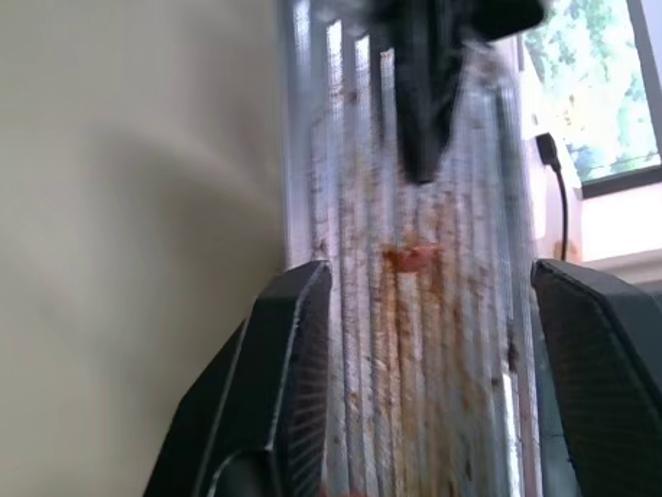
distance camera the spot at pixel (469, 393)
17.8 cm.
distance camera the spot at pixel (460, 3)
16.9 cm.
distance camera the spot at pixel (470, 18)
17.5 cm.
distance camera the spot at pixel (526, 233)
20.7 cm.
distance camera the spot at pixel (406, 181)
17.0 cm.
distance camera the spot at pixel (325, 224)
14.4 cm.
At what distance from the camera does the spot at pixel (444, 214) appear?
17.9 cm.
